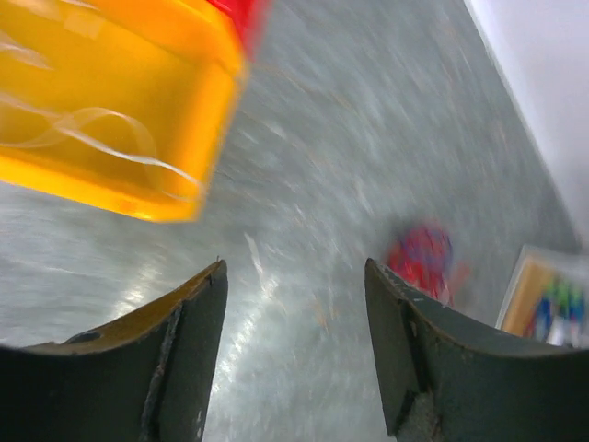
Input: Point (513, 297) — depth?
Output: 62.9 cm
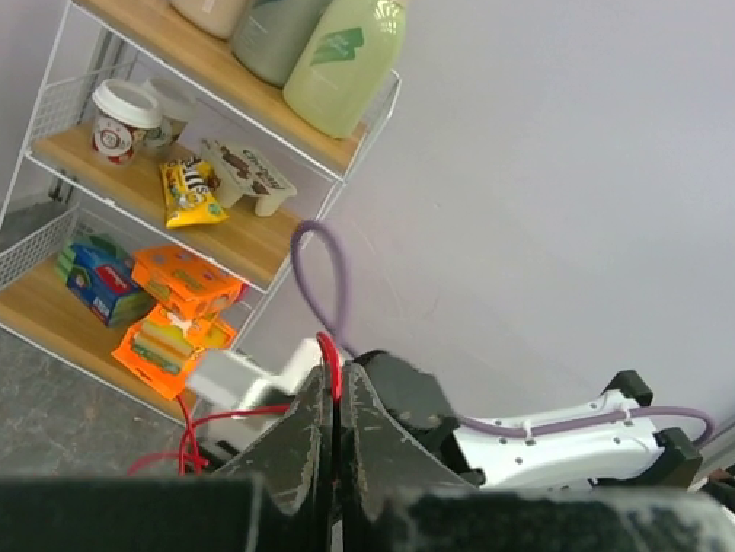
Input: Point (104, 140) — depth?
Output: 61.6 cm
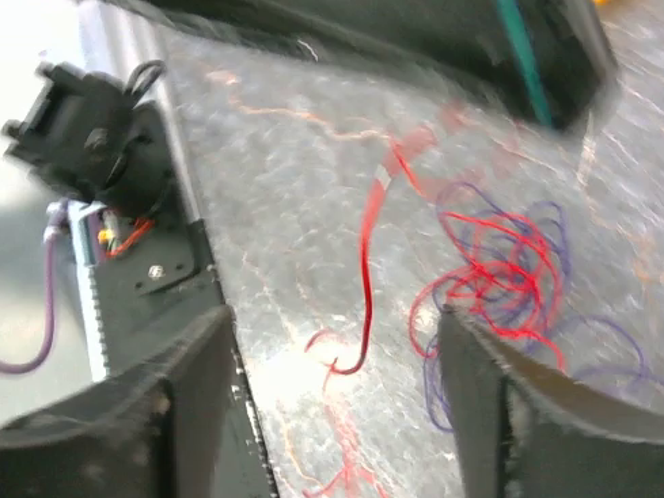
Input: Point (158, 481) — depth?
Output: 8.9 cm
